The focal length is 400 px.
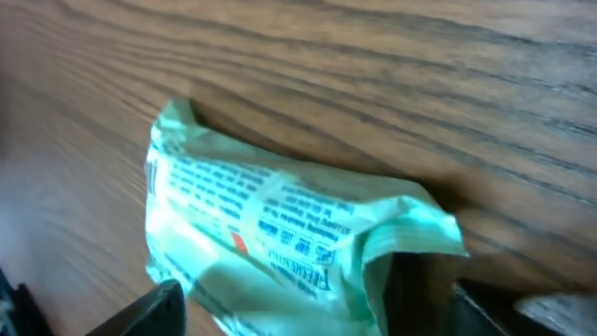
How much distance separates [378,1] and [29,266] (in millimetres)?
530

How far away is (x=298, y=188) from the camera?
3.76 inches

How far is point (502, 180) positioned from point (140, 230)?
194mm

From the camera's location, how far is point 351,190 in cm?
9.1

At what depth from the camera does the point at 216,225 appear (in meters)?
0.108

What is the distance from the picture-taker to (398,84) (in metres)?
0.096

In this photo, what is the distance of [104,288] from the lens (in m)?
0.293

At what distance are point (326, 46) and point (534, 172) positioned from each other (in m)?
0.060

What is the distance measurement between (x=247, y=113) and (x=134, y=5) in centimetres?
8.7

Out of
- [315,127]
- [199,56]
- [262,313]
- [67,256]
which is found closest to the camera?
[262,313]

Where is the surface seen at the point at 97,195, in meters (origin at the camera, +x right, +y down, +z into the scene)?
(-0.130, 0.018, 0.263)

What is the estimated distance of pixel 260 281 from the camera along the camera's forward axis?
0.326 feet

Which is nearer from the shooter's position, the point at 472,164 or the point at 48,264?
the point at 472,164

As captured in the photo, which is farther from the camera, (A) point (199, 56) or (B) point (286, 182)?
(A) point (199, 56)

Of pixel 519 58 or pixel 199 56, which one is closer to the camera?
pixel 519 58

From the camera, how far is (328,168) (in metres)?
0.108

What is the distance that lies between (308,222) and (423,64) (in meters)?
0.045

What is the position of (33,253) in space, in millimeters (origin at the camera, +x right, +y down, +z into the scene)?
(-286, 93, 446)

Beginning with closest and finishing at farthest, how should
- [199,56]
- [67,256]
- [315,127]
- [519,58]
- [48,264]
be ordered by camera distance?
1. [519,58]
2. [315,127]
3. [199,56]
4. [67,256]
5. [48,264]

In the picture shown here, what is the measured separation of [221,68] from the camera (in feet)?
0.469

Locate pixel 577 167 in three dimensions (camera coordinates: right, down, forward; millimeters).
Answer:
(53, 0, 73)

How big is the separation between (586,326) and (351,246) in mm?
49

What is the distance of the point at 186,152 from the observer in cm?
13.0
